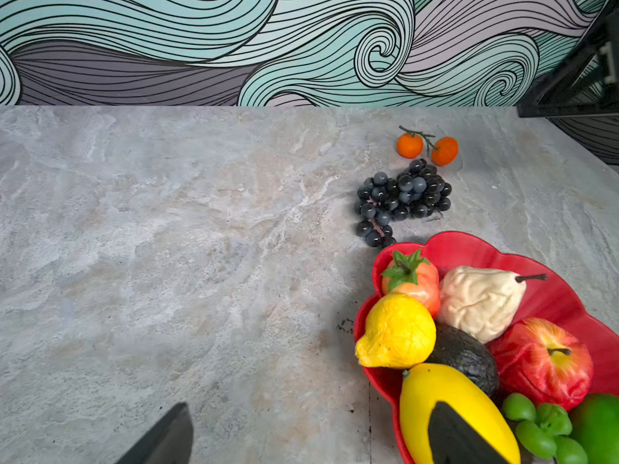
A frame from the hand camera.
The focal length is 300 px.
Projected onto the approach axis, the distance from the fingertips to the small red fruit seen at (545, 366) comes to 103 mm.
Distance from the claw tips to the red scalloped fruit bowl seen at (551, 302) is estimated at 330 mm.
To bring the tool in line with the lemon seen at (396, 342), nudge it right.
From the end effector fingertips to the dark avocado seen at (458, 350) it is 188 mm.
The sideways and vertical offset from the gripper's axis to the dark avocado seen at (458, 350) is 119 mm right and 92 mm down.
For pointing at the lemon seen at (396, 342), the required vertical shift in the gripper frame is down.
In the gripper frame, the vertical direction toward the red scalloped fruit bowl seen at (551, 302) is down.
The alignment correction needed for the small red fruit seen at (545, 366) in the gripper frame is 184 mm right and 97 mm down.
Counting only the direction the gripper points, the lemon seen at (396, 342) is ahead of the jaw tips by 99 mm.
